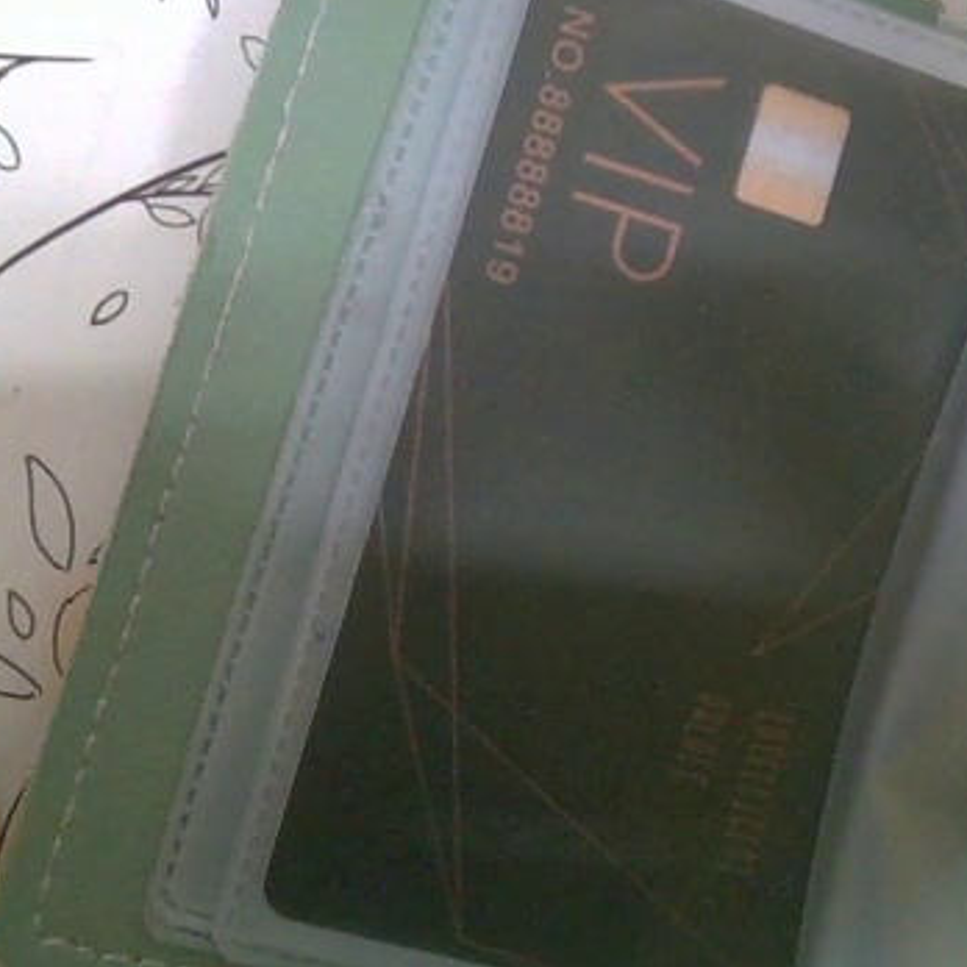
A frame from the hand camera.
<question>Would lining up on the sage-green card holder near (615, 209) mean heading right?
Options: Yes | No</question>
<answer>Yes</answer>
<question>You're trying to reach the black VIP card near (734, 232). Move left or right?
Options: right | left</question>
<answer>right</answer>
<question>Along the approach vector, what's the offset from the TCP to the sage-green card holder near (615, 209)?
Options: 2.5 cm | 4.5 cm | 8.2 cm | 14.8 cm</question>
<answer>2.5 cm</answer>
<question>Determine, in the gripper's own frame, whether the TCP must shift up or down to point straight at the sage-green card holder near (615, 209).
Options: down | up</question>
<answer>up</answer>
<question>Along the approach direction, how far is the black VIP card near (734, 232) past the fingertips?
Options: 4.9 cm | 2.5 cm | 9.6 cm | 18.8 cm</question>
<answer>2.5 cm</answer>
